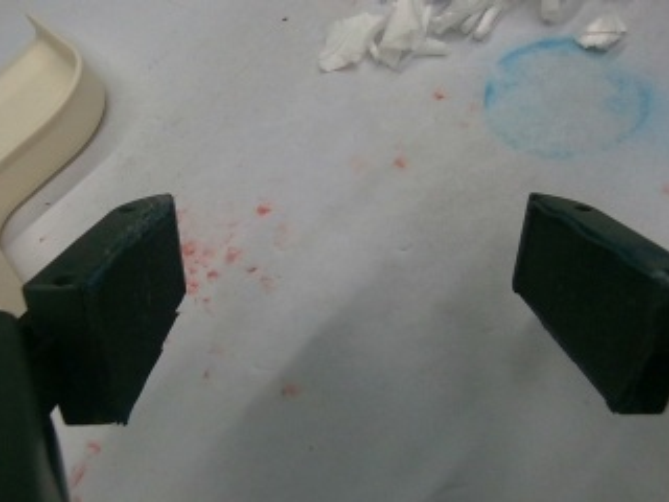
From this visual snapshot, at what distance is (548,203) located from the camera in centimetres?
8.9

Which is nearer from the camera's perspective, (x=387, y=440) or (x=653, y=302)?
(x=653, y=302)

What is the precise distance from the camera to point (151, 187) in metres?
0.162

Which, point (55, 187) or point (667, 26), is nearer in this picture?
point (667, 26)

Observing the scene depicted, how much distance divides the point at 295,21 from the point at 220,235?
0.102 meters

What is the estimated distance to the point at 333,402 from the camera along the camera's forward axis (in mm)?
111

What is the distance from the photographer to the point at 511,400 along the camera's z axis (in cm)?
10.2

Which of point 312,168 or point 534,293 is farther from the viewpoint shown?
point 312,168

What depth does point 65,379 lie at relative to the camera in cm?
7.1

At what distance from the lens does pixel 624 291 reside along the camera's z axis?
0.071 m

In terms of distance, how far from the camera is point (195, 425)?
0.383 ft

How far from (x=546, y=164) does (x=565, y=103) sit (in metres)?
0.023

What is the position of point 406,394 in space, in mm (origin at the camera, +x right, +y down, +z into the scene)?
(17, 34, 108)

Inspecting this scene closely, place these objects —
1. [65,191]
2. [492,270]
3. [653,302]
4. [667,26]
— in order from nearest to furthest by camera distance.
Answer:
1. [653,302]
2. [492,270]
3. [667,26]
4. [65,191]

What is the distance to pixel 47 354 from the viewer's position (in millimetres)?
68

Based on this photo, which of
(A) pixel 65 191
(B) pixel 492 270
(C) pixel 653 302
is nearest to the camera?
(C) pixel 653 302

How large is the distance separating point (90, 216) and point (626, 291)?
164 mm

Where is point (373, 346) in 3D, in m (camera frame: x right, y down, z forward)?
(0.010, 0.024, 0.116)

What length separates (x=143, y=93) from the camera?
19.0 cm

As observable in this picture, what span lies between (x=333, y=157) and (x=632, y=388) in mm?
104

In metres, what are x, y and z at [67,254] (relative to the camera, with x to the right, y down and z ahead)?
(-0.046, 0.001, 0.076)

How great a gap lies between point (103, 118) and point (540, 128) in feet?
0.556

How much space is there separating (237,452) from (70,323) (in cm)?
6.0
